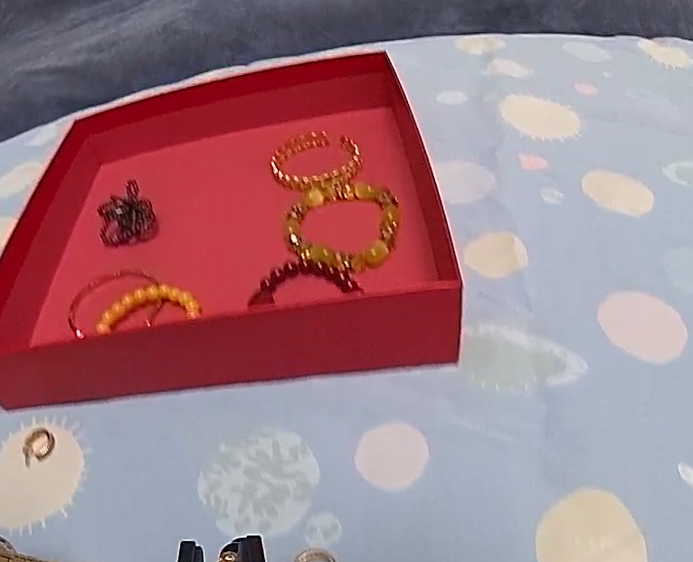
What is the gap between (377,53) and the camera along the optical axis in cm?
38.3

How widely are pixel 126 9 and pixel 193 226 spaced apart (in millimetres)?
900

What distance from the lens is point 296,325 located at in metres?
0.224

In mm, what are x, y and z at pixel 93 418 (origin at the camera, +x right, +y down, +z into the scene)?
(-124, 65, 250)

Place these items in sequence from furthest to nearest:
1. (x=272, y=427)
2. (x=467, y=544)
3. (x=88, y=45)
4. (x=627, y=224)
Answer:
1. (x=88, y=45)
2. (x=627, y=224)
3. (x=272, y=427)
4. (x=467, y=544)

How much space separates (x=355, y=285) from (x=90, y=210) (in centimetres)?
22.2

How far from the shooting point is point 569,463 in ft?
0.674

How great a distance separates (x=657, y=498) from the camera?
0.189m

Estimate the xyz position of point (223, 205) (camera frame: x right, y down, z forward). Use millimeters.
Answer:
(-76, -50, 355)

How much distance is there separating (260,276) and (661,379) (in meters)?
0.210

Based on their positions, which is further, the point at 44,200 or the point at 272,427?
the point at 44,200

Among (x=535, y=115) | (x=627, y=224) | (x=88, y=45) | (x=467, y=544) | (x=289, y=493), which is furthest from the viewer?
(x=88, y=45)

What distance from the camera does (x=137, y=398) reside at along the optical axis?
25.5 centimetres

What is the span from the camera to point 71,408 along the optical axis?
25.7 cm

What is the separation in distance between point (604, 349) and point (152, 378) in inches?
8.33

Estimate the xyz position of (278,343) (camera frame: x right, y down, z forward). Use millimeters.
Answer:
(-28, 26, 232)

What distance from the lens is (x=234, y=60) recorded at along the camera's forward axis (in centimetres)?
89.0

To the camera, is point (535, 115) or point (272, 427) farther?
point (535, 115)

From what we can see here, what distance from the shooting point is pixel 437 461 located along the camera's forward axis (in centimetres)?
21.4

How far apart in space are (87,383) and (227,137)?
23.6cm

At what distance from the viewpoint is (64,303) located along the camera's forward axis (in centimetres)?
31.5

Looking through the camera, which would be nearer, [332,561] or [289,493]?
[332,561]

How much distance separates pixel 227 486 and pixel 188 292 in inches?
4.84
